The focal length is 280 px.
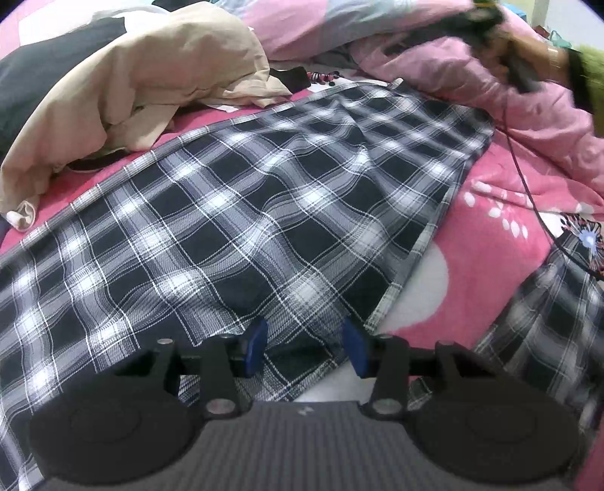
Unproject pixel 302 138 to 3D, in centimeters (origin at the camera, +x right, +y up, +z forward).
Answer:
(-0.4, 12.6, 27.5)

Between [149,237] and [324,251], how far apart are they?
13.2 cm

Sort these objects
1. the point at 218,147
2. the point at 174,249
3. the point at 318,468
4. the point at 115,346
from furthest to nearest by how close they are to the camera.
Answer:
1. the point at 218,147
2. the point at 174,249
3. the point at 115,346
4. the point at 318,468

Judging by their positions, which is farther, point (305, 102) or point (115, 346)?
point (305, 102)

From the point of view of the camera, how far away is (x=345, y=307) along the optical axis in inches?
6.52

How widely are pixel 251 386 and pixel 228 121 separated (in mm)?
281

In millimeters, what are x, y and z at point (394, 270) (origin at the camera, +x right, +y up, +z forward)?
(60, -9, 184)

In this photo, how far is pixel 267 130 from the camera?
28.2cm

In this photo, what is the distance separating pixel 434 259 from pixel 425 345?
6.9 cm

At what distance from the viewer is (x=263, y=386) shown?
13.6cm

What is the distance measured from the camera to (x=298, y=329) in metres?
0.156

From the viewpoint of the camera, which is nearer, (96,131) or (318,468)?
(318,468)

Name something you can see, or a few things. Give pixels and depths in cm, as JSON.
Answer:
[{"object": "pink bed", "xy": [491, 242], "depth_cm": 21.1}, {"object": "black-and-white plaid garment", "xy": [264, 212], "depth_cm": 20.6}]

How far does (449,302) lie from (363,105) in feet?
1.002

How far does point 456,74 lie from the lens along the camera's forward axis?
0.346m

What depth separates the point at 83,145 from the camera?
216 millimetres

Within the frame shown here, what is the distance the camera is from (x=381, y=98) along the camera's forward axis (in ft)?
1.232

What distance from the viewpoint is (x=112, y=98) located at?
20.4 cm
